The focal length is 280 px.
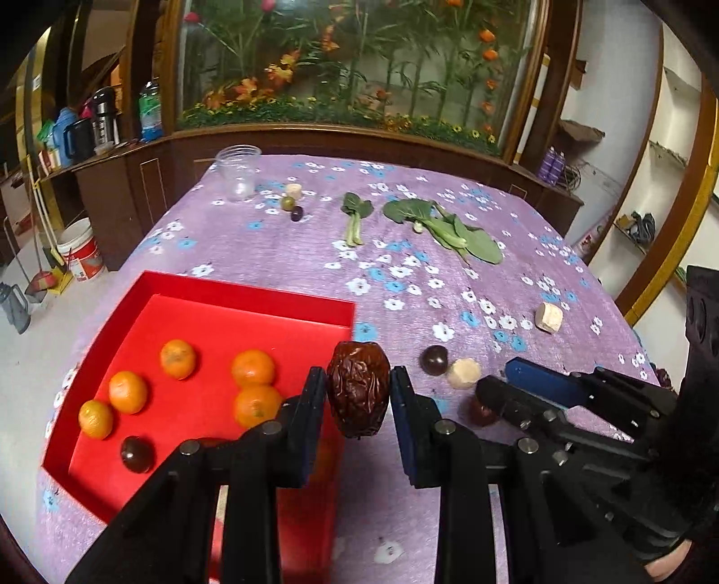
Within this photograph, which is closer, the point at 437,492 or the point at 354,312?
the point at 437,492

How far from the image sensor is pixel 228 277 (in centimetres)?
29.1

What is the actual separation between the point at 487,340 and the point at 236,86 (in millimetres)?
1397

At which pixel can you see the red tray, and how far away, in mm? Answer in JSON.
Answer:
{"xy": [243, 294], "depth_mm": 245}

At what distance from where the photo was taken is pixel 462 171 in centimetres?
127.5

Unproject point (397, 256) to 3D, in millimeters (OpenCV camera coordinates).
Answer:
(51, -61, 358)

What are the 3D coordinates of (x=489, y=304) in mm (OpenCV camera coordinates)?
(167, 2, 324)

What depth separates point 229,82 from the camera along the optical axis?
0.875m

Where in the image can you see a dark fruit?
[136, 454]

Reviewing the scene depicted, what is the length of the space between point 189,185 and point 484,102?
163.2 cm

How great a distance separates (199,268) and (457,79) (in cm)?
148.4

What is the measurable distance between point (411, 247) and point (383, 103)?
1129 millimetres

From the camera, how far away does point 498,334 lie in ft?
0.958

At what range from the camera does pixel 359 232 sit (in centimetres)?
39.3

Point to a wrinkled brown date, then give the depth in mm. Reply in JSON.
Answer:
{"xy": [358, 404], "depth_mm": 102}

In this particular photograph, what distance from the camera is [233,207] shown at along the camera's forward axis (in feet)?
1.329

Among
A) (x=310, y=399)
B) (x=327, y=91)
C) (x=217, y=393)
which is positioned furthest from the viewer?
(x=327, y=91)

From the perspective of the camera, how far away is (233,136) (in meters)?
1.015

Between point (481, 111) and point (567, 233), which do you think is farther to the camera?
point (567, 233)

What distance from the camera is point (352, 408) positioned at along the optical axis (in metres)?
0.102

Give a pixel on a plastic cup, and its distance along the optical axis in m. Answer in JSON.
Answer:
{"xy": [237, 173], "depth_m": 0.385}
